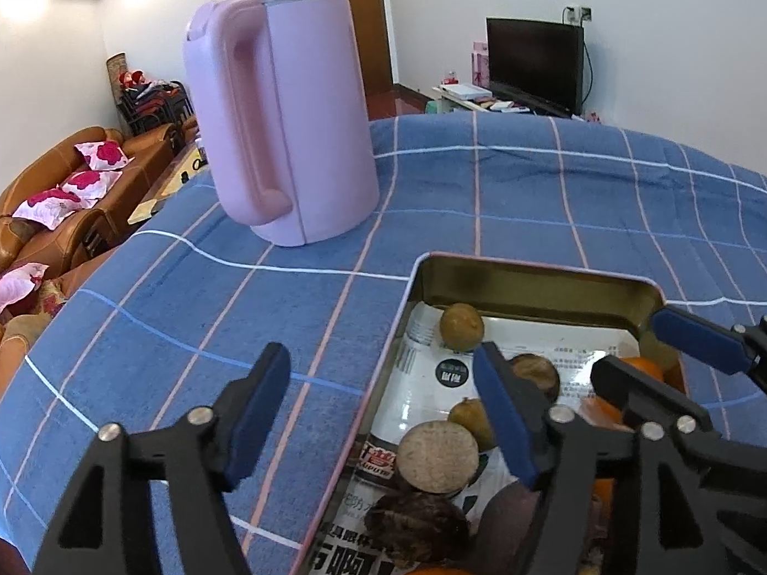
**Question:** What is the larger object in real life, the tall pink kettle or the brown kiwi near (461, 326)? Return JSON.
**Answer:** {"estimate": "tall pink kettle"}

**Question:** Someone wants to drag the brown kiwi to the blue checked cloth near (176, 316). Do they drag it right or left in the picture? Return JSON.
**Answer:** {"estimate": "left"}

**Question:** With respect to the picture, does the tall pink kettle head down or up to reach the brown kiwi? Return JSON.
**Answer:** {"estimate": "down"}

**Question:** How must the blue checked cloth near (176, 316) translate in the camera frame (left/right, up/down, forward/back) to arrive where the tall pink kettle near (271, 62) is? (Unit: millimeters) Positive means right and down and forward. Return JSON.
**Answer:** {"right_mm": 83, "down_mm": -178, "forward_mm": -31}

